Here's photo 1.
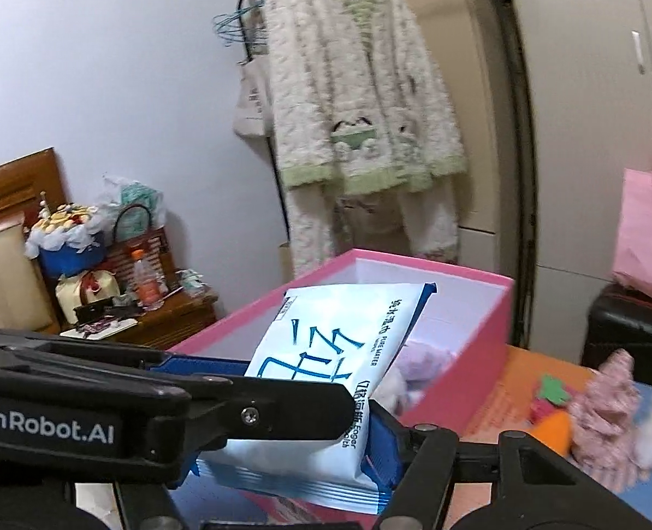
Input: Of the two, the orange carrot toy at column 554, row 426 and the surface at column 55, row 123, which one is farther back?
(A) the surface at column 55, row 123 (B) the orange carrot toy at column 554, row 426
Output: A
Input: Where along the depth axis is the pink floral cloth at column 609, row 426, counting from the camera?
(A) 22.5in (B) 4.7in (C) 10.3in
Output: C
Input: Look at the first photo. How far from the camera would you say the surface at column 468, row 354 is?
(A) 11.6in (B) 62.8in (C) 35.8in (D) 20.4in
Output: A
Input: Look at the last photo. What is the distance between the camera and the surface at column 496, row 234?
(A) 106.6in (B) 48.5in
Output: B
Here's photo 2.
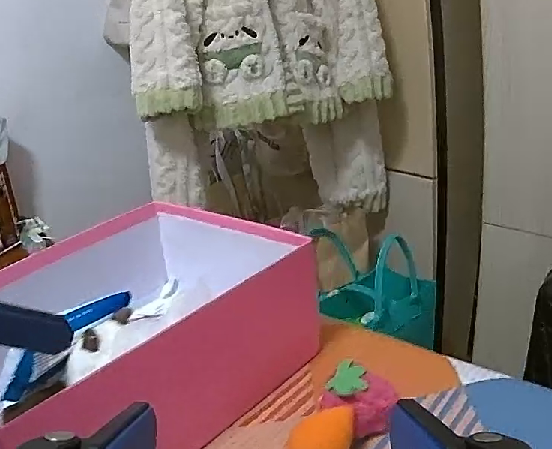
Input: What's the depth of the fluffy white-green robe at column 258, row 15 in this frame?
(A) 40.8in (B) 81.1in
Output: A
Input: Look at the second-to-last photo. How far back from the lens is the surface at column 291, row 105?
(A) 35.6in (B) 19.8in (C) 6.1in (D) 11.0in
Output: A
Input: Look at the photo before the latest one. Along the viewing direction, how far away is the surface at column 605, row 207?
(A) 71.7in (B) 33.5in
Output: B
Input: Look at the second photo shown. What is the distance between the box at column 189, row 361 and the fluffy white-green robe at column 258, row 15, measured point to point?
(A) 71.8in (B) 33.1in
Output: B
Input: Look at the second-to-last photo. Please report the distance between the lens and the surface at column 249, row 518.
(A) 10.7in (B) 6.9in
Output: A
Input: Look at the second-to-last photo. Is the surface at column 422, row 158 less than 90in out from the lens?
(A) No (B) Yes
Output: B
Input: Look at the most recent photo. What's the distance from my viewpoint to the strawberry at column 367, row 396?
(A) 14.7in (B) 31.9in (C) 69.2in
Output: A
